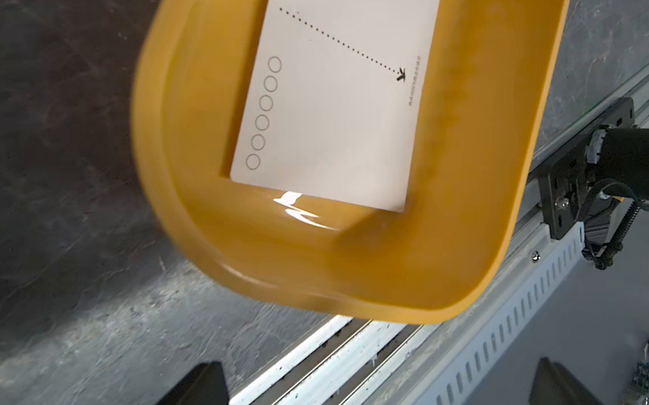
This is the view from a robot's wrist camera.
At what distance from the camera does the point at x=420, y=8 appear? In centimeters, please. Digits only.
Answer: 20.1
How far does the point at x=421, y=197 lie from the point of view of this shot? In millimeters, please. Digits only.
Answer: 210
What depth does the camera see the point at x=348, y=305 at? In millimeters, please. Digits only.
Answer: 127
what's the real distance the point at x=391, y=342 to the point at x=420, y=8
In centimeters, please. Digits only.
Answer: 18.5
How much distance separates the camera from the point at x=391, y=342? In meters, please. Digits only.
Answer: 0.236
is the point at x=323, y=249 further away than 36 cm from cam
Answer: No
